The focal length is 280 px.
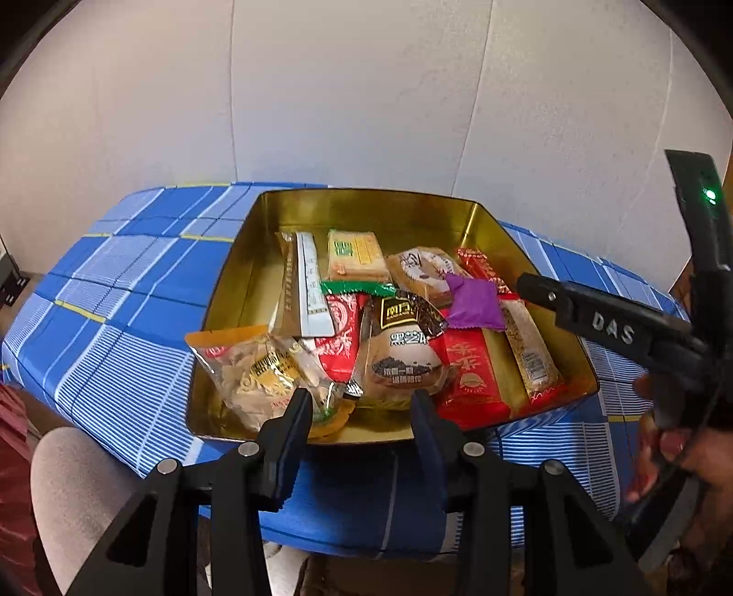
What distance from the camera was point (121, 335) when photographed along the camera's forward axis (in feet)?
0.643

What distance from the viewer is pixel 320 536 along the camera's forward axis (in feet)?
0.410

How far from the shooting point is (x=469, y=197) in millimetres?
419

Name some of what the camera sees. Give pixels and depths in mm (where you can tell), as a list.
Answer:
- pale panelled wall [348,92]: 317 mm
- grey rounded cushion [60,495]
- blue plaid tablecloth [124,294]: 232 mm

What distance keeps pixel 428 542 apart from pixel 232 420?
14.3 cm

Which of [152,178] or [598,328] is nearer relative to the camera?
[598,328]

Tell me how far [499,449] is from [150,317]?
0.318 meters

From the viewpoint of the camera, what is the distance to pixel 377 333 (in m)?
0.197

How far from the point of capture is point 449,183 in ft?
1.339

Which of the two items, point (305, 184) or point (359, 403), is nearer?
point (359, 403)

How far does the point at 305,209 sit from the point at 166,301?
18.8 centimetres

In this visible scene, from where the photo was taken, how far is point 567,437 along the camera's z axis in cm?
17.1

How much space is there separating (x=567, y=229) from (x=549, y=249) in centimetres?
12.5

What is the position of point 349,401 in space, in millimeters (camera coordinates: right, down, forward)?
(-7, 51, 166)

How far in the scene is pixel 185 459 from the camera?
0.141 metres

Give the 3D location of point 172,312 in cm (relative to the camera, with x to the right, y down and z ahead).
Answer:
(-17.7, -0.6, 22.2)

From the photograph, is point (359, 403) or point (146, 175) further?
point (146, 175)

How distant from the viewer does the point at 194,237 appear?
30.5 cm
